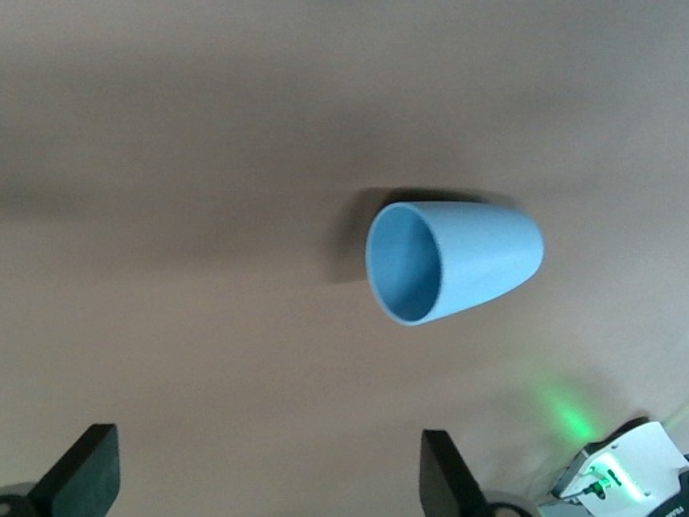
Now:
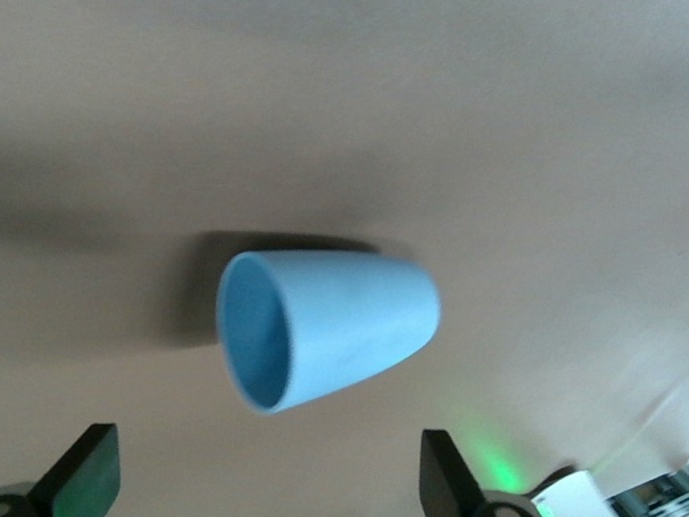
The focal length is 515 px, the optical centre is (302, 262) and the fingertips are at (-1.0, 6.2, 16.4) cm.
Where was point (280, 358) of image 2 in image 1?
[429, 281]
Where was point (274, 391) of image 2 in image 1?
[424, 306]
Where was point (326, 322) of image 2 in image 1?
[465, 253]
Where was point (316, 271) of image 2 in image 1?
[453, 216]
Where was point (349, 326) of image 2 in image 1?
[480, 257]
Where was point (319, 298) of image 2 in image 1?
[459, 236]
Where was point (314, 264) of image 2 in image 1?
[451, 211]
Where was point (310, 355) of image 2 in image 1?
[454, 277]
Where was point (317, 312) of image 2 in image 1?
[458, 245]
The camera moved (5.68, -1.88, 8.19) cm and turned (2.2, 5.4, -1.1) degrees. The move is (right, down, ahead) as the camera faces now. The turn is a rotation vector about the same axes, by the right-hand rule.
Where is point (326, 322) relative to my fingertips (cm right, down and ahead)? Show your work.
Same point in image 1: (465, 253)
Lens distortion: small
With the camera's turn undone = (465, 253) rotated by (-2.2, -5.4, 1.1) degrees = (413, 275)
Shift in x = 413 − 326 = 87 px
Pixels from centre = 413 − 302 = 111 px
Depth = (focal length × move right − pixels from centre × move ahead) ÷ shift = (515 × 5.68 − 111 × 8.19) ÷ 87 = (2925.2 − 909.09) ÷ 87 = 2016.11 ÷ 87 = 23.2 cm
Right of the camera = (x − centre x) × depth ÷ focal length = (326 − 302) × 23.2 ÷ 515 = 1.1 cm
Down from the camera = (y − centre y) × depth ÷ focal length = (322 − 262) × 23.2 ÷ 515 = 2.7 cm
From the fingertips = (right, down, depth) − fingertips = (1.1, 2.7, 23.2) − (-1.0, 6.2, 16.4) = (2.1, -3.5, 6.8) cm
Is that point where the fingertips would close? no
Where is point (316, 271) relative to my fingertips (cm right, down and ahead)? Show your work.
Same point in image 1: (453, 216)
Lens distortion: small
With the camera's turn undone = (453, 216) rotated by (-2.2, -5.4, 1.1) degrees = (402, 239)
Shift in x = 402 − 316 = 86 px
Pixels from centre = 402 − 302 = 100 px
Depth = (focal length × move right − pixels from centre × move ahead) ÷ shift = (515 × 5.68 − 100 × 8.19) ÷ 86 = (2925.2 − 819) ÷ 86 = 2106.2 ÷ 86 = 24.5 cm
Right of the camera = (x − centre x) × depth ÷ focal length = (316 − 302) × 24.5 ÷ 515 = 0.7 cm
Down from the camera = (y − centre y) × depth ÷ focal length = (271 − 262) × 24.5 ÷ 515 = 0.4 cm
From the fingertips = (right, down, depth) − fingertips = (0.7, 0.4, 24.5) − (-1.0, 6.2, 16.4) = (1.7, -5.8, 8.1) cm
Is that point where the fingertips would close? no
